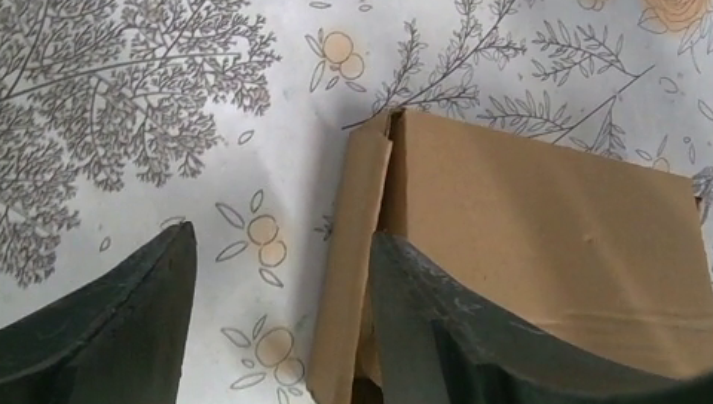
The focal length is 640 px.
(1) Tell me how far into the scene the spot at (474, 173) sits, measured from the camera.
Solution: Approximately 190 mm.
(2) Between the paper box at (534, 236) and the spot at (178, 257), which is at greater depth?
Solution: Probably the paper box at (534, 236).
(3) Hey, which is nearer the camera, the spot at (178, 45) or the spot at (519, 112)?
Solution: It's the spot at (178, 45).
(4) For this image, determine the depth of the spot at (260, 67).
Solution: Roughly 187 mm.
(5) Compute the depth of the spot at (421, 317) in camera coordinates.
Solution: Roughly 97 mm.
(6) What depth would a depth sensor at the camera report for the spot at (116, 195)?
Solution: 172 mm from the camera.
